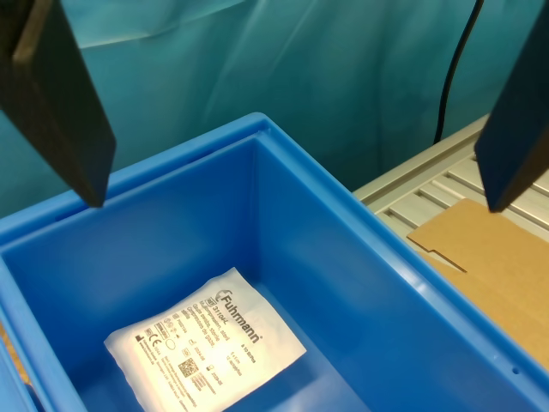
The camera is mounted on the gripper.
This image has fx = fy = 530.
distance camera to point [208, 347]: 12.6 in
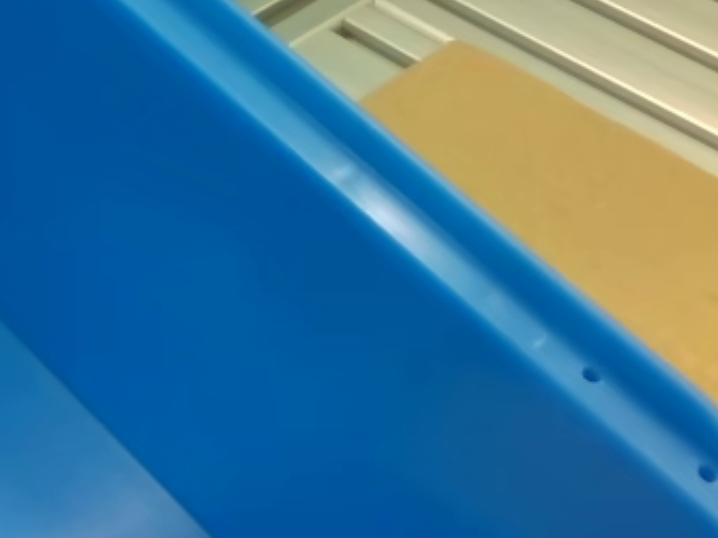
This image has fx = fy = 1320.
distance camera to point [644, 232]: 16.0 in
